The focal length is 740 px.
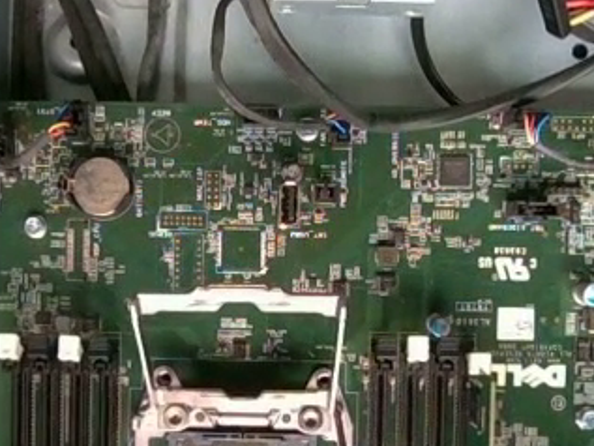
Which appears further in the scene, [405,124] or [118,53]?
[118,53]

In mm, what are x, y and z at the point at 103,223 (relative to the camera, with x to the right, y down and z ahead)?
(-68, 0, 258)

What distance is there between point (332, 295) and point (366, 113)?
0.06m

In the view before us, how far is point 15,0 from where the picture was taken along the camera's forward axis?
0.895 feet

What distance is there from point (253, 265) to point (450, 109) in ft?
0.28

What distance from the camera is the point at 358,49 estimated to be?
10.82 inches

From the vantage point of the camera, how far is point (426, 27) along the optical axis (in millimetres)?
276

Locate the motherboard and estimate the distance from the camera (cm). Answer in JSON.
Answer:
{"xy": [519, 229], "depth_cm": 26.1}

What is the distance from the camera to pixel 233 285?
256mm

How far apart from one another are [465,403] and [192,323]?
0.320 feet

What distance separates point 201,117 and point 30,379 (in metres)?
0.11

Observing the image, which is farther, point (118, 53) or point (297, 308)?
point (118, 53)

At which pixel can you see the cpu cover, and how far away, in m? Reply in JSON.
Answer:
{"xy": [238, 409], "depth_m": 0.249}

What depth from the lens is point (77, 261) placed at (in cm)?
25.7

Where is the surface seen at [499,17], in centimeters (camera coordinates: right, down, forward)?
(7.5, -7.5, 27.8)

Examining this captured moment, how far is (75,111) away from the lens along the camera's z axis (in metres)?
0.24

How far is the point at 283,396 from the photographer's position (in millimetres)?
247

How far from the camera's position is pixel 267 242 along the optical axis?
25.9 centimetres

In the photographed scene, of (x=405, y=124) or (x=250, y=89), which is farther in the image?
(x=250, y=89)
